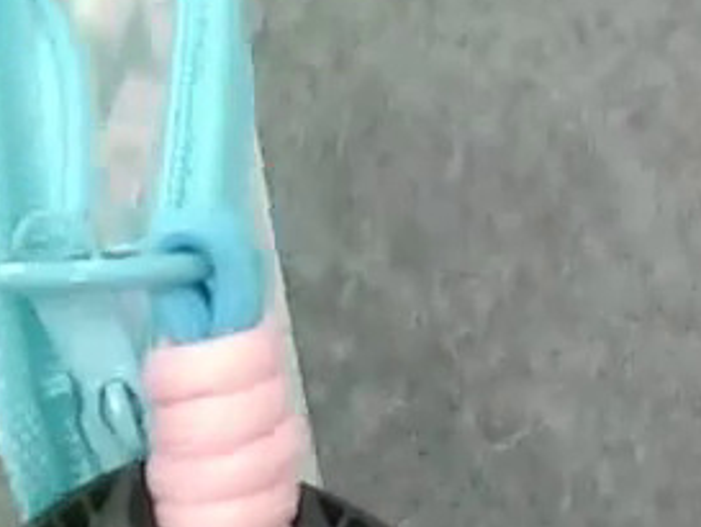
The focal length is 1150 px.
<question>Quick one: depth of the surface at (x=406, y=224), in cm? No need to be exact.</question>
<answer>37 centimeters.</answer>
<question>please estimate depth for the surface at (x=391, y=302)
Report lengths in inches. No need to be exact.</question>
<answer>14 inches.</answer>
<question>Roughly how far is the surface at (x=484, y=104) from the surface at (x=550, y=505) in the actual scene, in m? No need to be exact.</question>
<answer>0.13 meters.</answer>
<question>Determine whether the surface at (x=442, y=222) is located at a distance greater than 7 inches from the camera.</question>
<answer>Yes.</answer>
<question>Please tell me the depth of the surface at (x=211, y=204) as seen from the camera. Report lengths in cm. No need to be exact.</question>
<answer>14 centimeters.</answer>
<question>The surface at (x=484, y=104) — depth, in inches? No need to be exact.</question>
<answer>15 inches.</answer>
